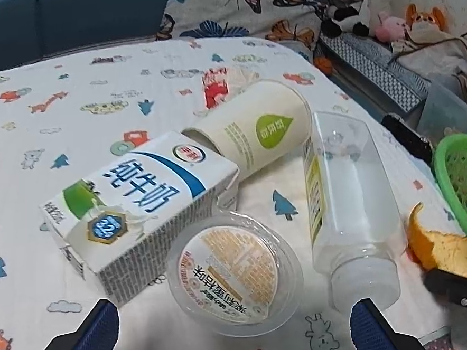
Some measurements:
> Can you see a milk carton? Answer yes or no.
Yes
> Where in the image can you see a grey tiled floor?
Not found
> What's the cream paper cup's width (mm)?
55
